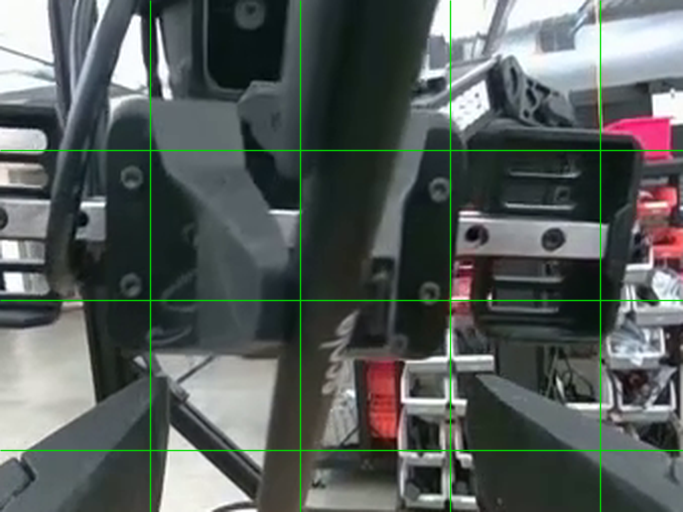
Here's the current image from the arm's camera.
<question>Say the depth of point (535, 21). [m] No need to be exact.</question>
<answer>4.91 m</answer>
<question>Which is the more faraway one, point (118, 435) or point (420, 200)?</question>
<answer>point (420, 200)</answer>
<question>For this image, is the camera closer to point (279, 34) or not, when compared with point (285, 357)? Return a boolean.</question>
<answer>false</answer>
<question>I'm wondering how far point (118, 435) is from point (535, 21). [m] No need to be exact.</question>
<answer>5.30 m</answer>
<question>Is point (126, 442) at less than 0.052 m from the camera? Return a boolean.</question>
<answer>false</answer>
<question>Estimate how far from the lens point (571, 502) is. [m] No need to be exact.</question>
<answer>0.08 m</answer>
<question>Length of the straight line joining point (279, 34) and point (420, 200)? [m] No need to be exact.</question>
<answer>0.06 m</answer>
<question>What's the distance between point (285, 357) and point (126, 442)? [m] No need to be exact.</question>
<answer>0.03 m</answer>
